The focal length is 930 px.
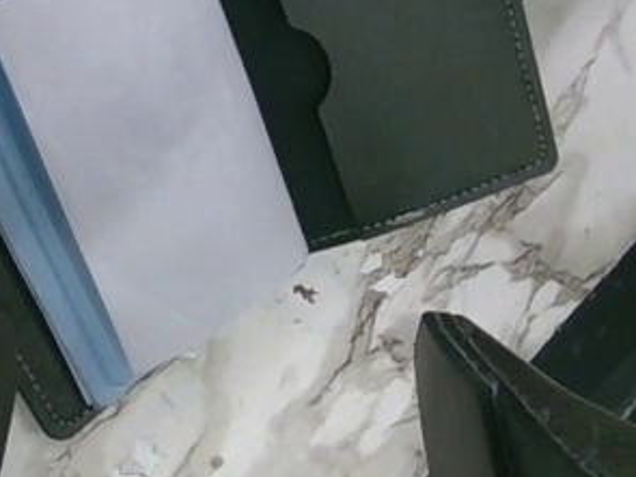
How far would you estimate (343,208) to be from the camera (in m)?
0.248

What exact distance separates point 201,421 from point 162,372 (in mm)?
21

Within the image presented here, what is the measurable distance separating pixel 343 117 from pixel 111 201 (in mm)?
65

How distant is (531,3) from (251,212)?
133 mm

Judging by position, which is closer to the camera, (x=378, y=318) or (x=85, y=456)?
(x=85, y=456)

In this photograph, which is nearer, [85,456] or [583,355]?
[85,456]

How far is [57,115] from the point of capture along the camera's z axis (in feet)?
0.635

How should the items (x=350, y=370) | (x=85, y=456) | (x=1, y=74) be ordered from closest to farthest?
(x=1, y=74)
(x=85, y=456)
(x=350, y=370)

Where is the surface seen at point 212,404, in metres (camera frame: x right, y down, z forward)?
(-0.029, 0.045, 0.255)

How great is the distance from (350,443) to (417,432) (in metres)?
0.030

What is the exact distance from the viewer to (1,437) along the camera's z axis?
0.132 metres

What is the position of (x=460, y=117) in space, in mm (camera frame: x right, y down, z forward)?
(36, -31, 243)

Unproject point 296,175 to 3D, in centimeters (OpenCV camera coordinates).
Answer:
(-0.6, -1.6, 23.9)

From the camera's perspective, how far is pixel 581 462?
3.43 inches

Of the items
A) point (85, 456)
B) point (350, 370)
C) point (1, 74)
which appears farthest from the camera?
point (350, 370)

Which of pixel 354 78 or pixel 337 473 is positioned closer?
pixel 354 78

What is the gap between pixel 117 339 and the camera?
0.216 m

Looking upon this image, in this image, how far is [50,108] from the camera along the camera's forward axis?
0.631 ft

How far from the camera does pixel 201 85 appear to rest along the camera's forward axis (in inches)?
8.52

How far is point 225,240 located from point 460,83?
72 millimetres

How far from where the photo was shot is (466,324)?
14.0 cm

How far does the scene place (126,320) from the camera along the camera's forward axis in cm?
21.7
